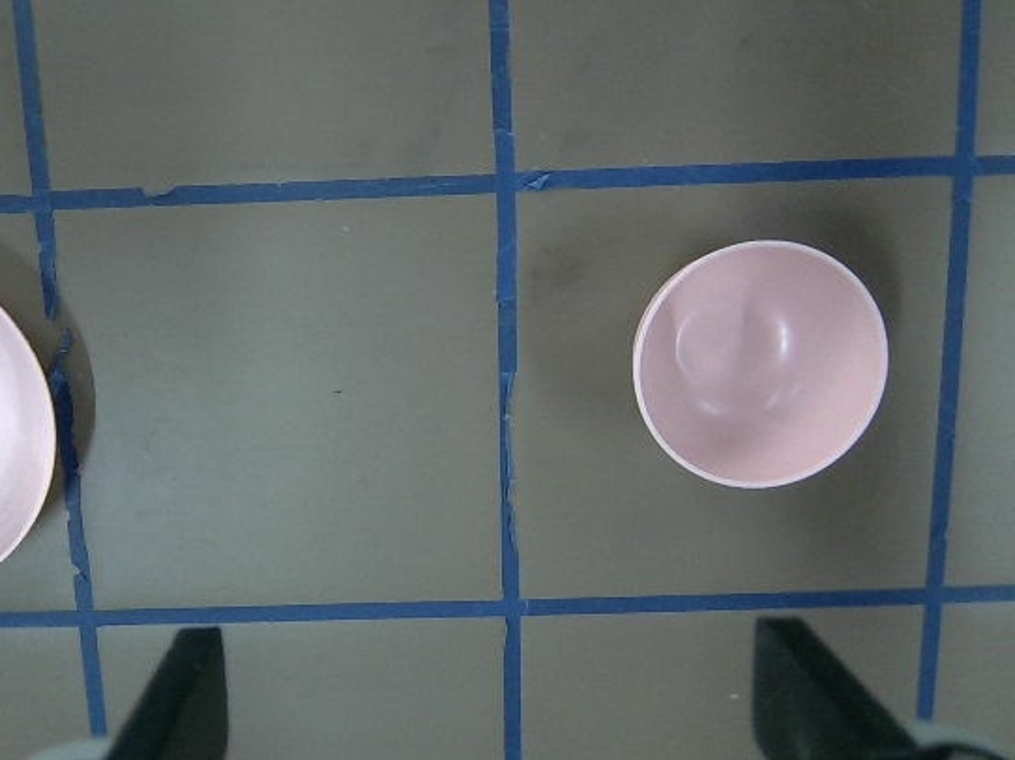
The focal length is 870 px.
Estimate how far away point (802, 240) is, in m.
0.44
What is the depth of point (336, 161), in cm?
44.2
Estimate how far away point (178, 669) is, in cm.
12.9
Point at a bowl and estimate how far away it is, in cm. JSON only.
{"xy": [759, 350], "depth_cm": 44.7}
